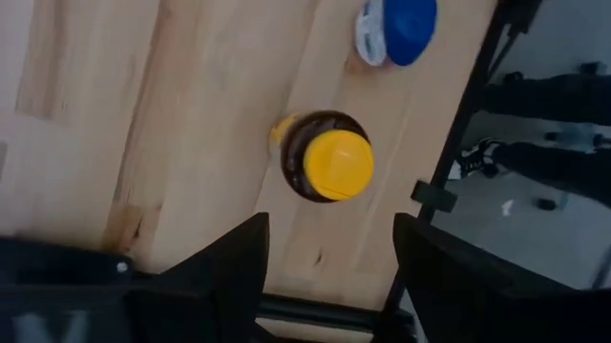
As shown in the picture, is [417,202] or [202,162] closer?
[202,162]

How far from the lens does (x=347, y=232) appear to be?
0.371 metres

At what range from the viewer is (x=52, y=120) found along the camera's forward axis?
0.281m

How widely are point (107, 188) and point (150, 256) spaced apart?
0.084m

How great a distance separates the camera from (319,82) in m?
0.327

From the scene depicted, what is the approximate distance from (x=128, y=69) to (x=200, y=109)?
0.239 ft

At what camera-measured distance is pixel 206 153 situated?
0.317 m

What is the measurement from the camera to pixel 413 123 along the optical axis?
36.0cm

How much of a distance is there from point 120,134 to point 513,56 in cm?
44.7

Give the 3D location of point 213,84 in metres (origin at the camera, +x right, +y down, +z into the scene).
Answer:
(-0.093, -0.089, 0.305)

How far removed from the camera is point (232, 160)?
32.5 cm

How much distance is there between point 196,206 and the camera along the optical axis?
32.6 cm

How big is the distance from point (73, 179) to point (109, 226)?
5.6cm

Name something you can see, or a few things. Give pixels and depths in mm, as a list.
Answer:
- blue bottle (396, 30): 245 mm
- amber yellow-lidded bottle (325, 166): 203 mm

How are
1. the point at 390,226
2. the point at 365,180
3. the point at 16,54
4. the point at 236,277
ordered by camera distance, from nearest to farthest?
1. the point at 236,277
2. the point at 365,180
3. the point at 16,54
4. the point at 390,226

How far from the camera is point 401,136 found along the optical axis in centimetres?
36.0

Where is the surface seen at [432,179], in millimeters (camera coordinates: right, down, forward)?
(155, 6, 382)

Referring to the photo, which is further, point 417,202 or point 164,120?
point 417,202
